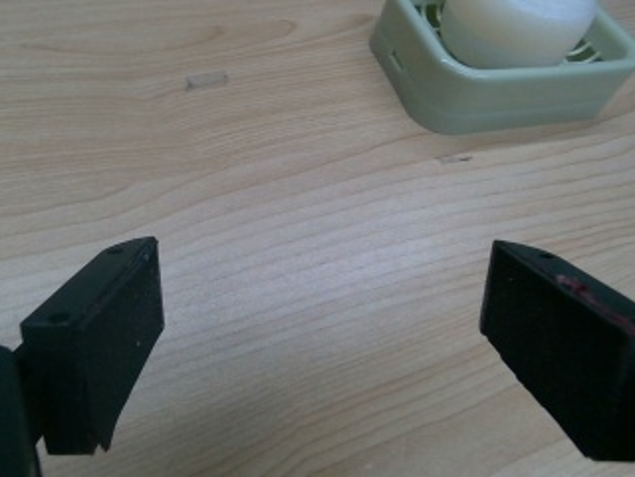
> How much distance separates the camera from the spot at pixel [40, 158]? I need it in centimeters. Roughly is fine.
17
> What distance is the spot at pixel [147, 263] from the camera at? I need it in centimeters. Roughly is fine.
8
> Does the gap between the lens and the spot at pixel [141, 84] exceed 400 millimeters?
nope
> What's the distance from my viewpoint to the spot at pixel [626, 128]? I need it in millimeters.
254
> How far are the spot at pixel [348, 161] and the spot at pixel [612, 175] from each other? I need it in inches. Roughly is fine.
5
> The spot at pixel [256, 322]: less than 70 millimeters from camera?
nope
